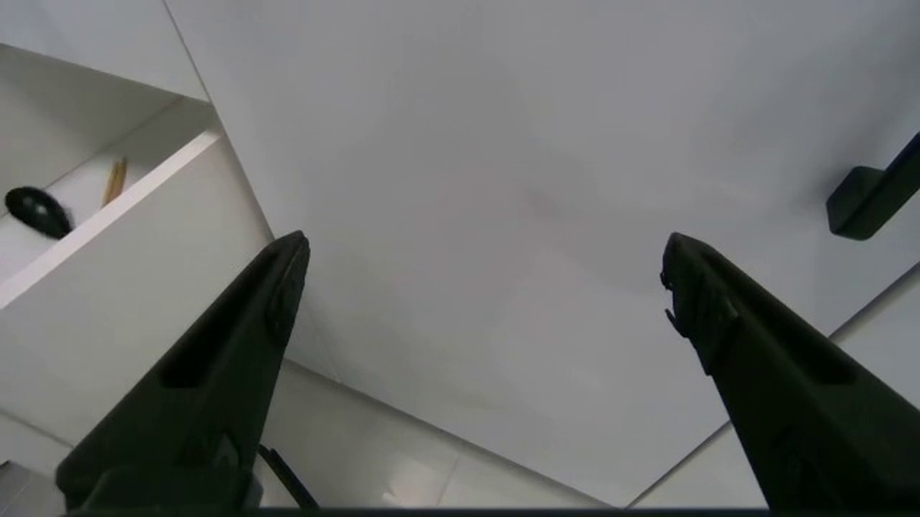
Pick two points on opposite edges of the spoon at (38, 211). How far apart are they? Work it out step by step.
True size ≈ 3.9 cm
Opposite edges: (28, 227), (50, 195)
Size in pixels = √((50 − 28)² + (227 − 195)²) = 39 px
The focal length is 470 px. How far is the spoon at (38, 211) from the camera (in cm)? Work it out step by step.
Depth = focal length × true size ÷ size in pixels = 470 × 3.9 ÷ 39 = 47.0 cm
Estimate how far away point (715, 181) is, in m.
0.20
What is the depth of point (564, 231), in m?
0.26
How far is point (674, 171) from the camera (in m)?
0.21
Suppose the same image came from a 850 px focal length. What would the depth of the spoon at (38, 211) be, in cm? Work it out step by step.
Depth = focal length × true size ÷ size in pixels = 850 × 3.9 ÷ 39 = 85.0 cm
